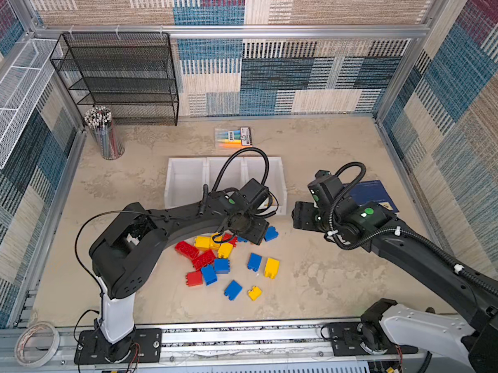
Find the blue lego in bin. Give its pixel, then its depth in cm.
(210, 277), 83.2 cm
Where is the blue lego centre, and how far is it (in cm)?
(221, 266), 85.1 cm
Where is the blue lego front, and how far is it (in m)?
(232, 290), 0.823 m
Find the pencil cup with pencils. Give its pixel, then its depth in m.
(99, 117), 0.976 m
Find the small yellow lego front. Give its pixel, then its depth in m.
(255, 292), 0.818 m
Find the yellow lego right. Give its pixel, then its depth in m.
(272, 266), 0.843 m
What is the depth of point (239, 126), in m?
1.198
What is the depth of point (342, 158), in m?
1.107
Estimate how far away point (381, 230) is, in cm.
54.0
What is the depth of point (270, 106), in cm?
124.0
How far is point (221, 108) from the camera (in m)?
1.231
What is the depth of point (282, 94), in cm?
119.0
